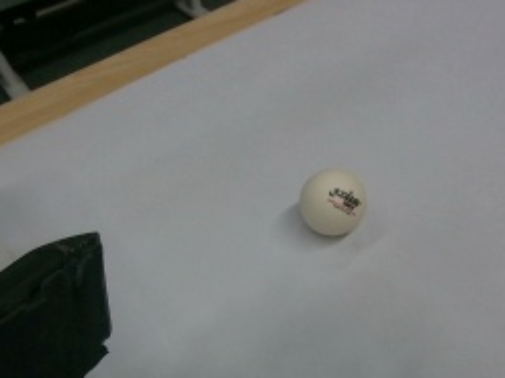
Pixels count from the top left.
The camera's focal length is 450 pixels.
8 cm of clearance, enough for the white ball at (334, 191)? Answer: yes
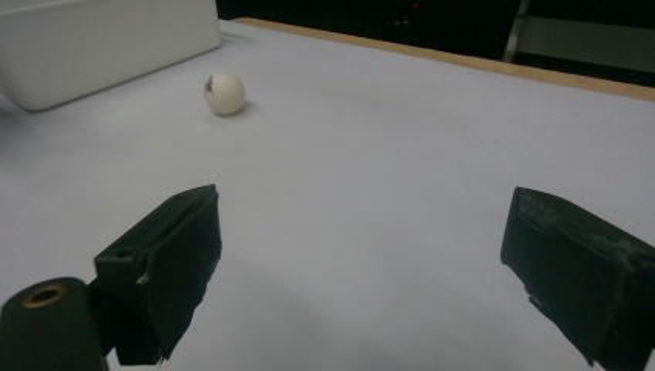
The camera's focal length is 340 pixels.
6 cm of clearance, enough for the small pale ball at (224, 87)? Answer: yes
